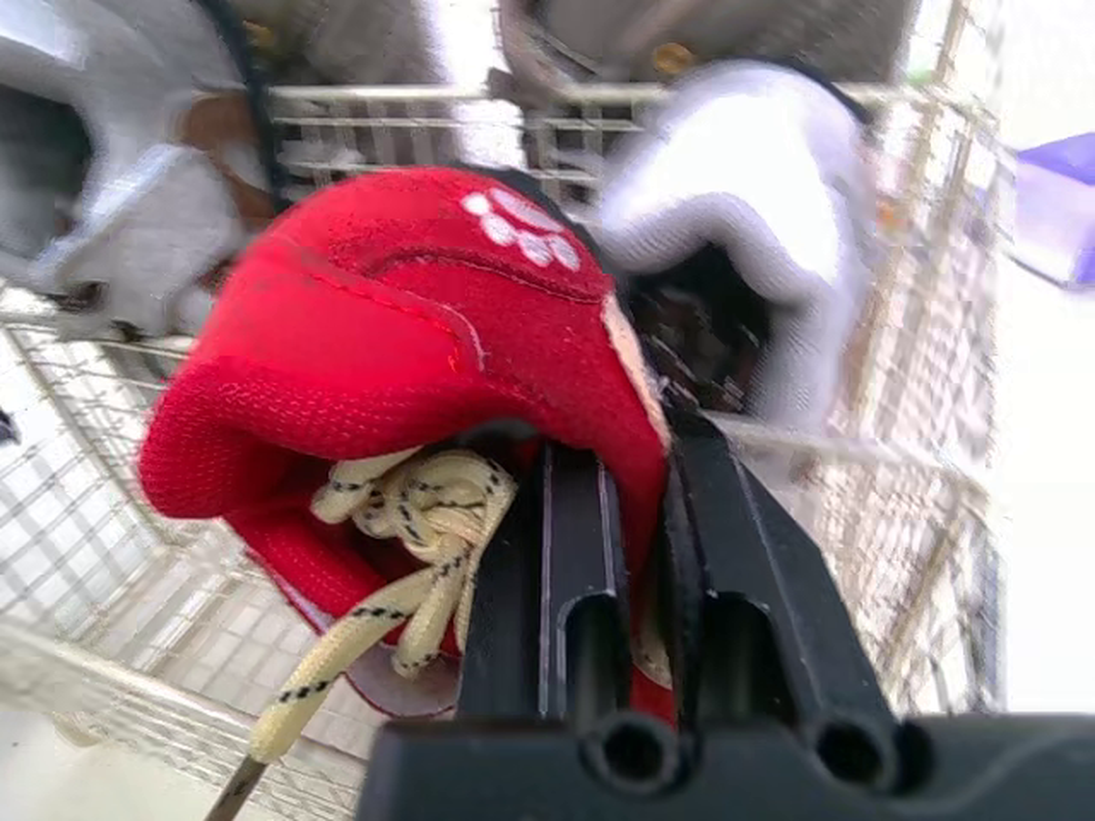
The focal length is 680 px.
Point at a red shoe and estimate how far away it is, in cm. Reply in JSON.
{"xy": [420, 307], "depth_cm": 7.7}
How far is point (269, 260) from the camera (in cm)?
8.3
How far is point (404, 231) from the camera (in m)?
0.081
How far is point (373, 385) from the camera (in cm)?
7.2
